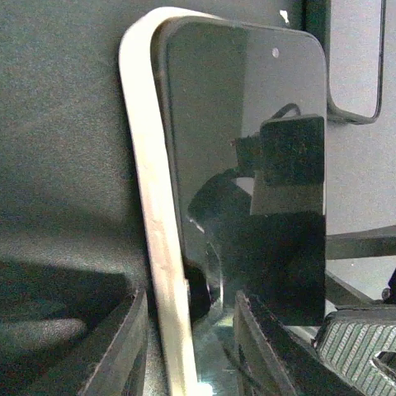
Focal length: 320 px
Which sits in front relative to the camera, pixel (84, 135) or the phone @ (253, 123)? Pixel (84, 135).
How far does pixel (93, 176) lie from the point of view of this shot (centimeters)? 8.4 cm.
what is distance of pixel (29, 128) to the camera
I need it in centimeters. 7.2 cm.
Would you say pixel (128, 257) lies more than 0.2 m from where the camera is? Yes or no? No.
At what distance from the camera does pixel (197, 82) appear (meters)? 0.088 m.
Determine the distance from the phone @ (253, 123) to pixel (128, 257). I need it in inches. 2.2 in.
